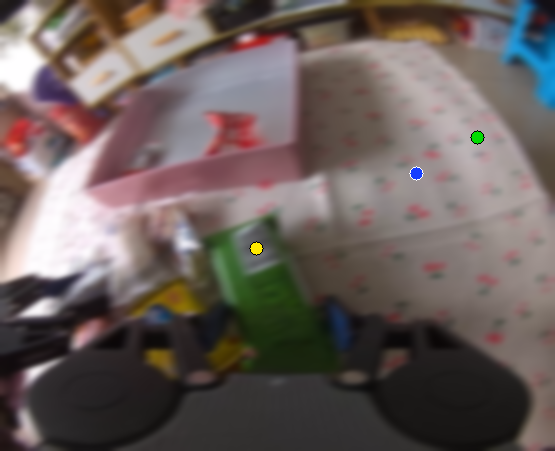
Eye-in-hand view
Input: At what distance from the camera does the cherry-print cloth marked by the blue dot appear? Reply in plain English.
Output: I'd say 0.185 metres.
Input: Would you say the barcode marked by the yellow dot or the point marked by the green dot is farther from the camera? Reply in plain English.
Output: The more distant is the point marked by the green dot.
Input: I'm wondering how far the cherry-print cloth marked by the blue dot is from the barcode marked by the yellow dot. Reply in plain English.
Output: Roughly 0.143 metres in a straight line.
